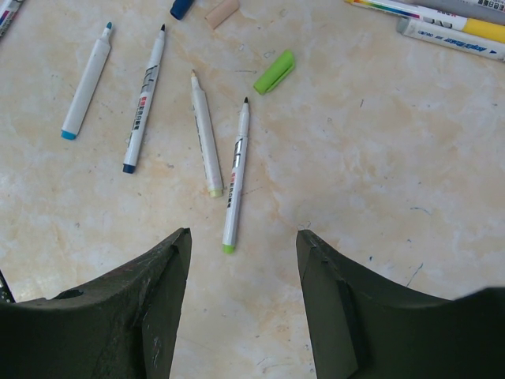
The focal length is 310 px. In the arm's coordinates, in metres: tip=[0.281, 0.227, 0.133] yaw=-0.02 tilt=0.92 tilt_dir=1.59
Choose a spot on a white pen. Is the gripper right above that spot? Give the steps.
White pen: pixel (241, 145)
Spot straight below the gripper: (252, 221)
Gap right in the picture: about -0.010 m
Gap up in the picture: about 0.065 m
Picture right, in the arm's axes = (cos(yaw), sin(yaw)) = (cos(-0.02), sin(-0.02)) = (1.000, -0.020)
Picture up, in the arm's axes = (-sin(yaw), cos(yaw)) = (0.020, 1.000)
Move = gap right * picture right + gap up * picture up = -0.010 * (1.000, -0.020) + 0.065 * (0.020, 1.000) = (-0.009, 0.065) m
New position = tip + move = (0.281, 0.227) + (-0.009, 0.065) = (0.272, 0.292) m
Length of the move = sqrt((-0.009)^2 + 0.065^2) = 0.066 m
Lined up (within 0.02 m)? 0.066 >= 0.02, so no
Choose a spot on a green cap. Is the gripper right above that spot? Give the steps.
Green cap: pixel (282, 66)
Spot straight below the gripper: (252, 221)
Gap right in the picture: about 0.024 m
Gap up in the picture: about 0.132 m
Picture right, in the arm's axes = (cos(yaw), sin(yaw)) = (cos(-0.02), sin(-0.02)) = (1.000, -0.020)
Picture up, in the arm's axes = (-sin(yaw), cos(yaw)) = (0.020, 1.000)
Move = gap right * picture right + gap up * picture up = 0.024 * (1.000, -0.020) + 0.132 * (0.020, 1.000) = (0.027, 0.132) m
New position = tip + move = (0.281, 0.227) + (0.027, 0.132) = (0.308, 0.359) m
Length of the move = sqrt(0.027^2 + 0.132^2) = 0.135 m
Lined up (within 0.02 m)? 0.135 >= 0.02, so no
